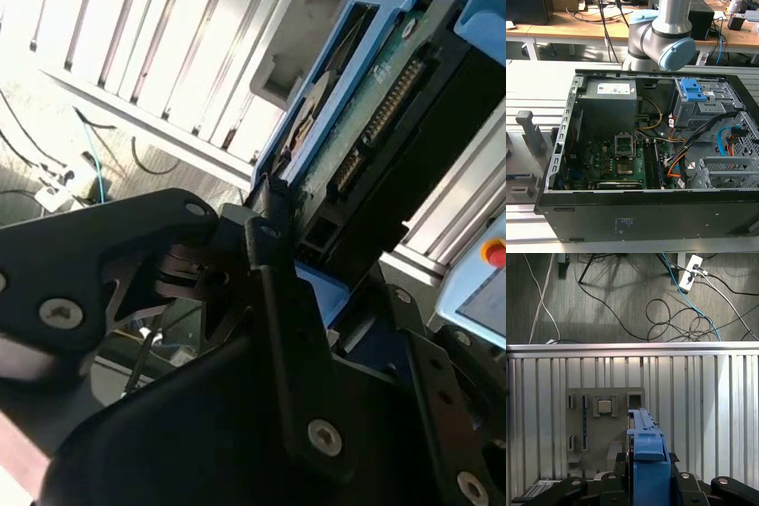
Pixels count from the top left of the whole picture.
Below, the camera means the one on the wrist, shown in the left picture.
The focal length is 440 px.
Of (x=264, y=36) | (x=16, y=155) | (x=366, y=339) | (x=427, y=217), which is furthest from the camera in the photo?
(x=16, y=155)

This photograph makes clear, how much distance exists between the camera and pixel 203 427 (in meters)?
0.066

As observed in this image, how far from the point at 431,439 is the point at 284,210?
0.081m

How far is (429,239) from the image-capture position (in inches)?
23.66

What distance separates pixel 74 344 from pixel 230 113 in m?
0.500

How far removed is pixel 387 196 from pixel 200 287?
0.054 meters

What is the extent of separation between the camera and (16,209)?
1577mm

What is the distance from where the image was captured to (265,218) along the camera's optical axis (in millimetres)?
120

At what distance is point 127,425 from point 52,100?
5.038ft

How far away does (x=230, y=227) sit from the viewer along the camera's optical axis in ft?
0.389

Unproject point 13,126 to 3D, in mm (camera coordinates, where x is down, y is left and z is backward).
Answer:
(-402, 754, -1434)

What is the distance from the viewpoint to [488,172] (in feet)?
1.789

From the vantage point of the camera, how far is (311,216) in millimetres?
123

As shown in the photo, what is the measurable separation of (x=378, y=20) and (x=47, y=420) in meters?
0.139

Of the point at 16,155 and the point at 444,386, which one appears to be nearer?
the point at 444,386

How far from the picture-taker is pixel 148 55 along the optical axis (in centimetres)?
50.8

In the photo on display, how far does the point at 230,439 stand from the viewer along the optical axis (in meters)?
0.066

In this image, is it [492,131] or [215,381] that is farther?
[492,131]

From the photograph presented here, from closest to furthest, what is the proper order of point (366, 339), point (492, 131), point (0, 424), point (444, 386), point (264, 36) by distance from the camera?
point (0, 424)
point (444, 386)
point (366, 339)
point (264, 36)
point (492, 131)

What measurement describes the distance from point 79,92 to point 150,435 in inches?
21.76

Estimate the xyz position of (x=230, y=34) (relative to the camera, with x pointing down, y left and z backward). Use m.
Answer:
(-0.243, 0.024, -0.487)

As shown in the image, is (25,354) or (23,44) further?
(23,44)

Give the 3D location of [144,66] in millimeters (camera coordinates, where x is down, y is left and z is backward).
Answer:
(-216, 124, -514)
